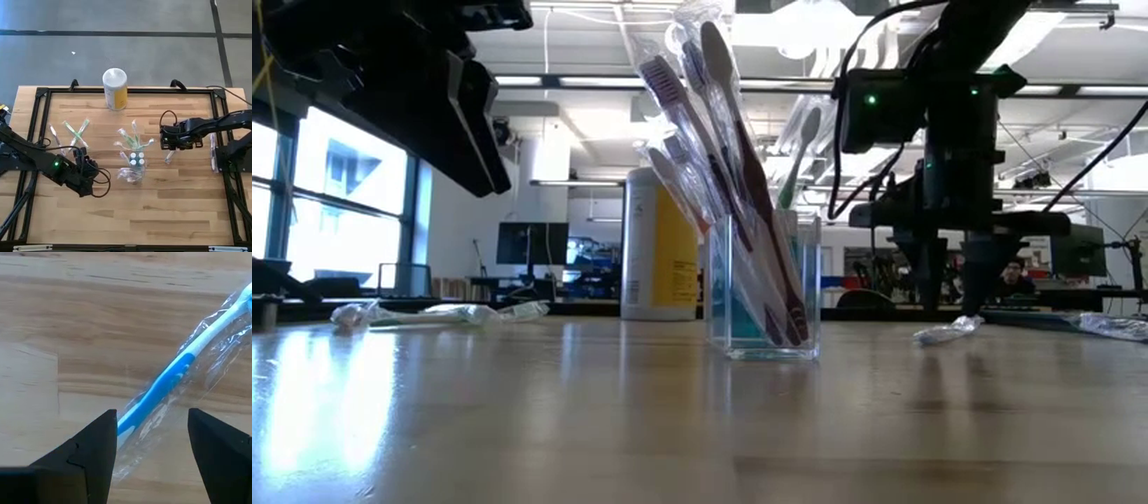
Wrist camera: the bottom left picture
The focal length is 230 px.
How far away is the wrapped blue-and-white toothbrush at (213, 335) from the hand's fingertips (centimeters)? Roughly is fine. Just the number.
5
